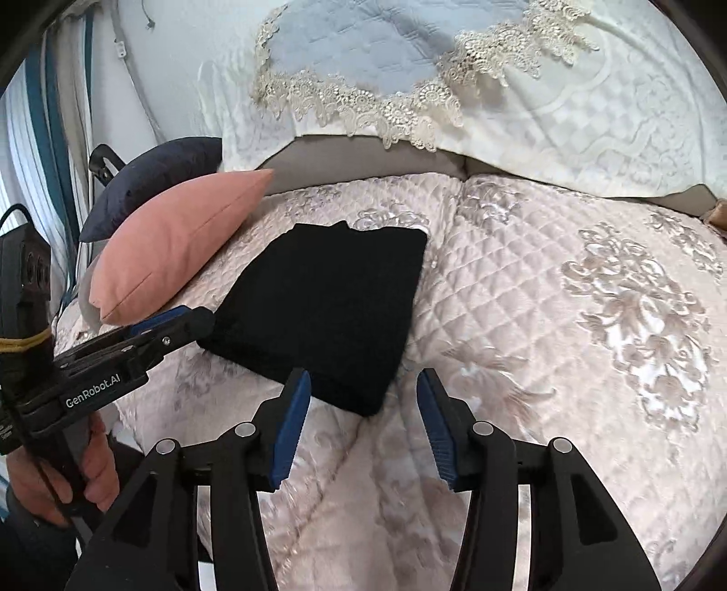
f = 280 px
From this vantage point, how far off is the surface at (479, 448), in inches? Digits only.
2.7
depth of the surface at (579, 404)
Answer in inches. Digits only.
5.6
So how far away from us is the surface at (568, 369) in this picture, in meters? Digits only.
0.163
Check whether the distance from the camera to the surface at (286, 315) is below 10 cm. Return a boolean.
False
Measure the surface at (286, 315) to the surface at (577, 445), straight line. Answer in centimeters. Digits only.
25.7
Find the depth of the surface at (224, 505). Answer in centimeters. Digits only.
4.6
